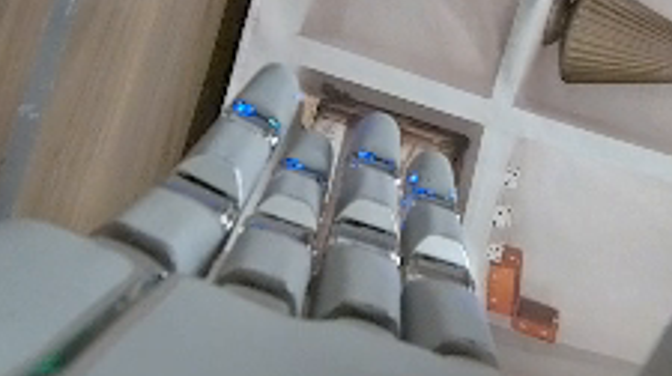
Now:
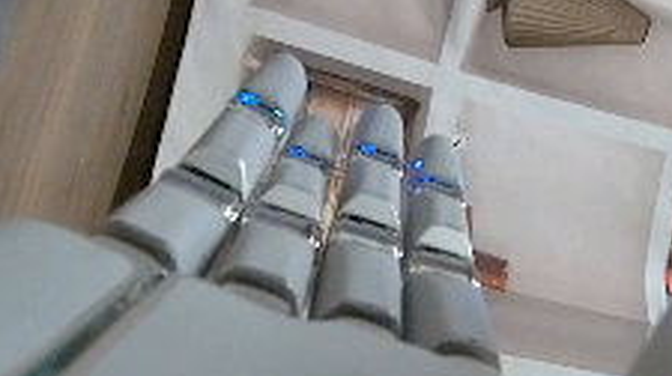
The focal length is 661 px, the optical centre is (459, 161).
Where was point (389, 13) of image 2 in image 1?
[441, 46]
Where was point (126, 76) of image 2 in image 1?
[173, 110]
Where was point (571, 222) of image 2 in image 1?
[625, 269]
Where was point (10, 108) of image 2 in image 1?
[52, 162]
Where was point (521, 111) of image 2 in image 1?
[575, 151]
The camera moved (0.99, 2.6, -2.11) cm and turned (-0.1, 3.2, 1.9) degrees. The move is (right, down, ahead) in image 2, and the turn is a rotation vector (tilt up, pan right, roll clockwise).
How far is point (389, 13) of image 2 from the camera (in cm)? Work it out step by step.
In image 1: (441, 46)
Lens distortion: small, but non-square pixels can throw off triangulation
Depth ≈ 50.2 cm
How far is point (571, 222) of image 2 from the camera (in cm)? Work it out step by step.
In image 1: (625, 269)
Lens distortion: small, but non-square pixels can throw off triangulation
Depth ≈ 52.6 cm
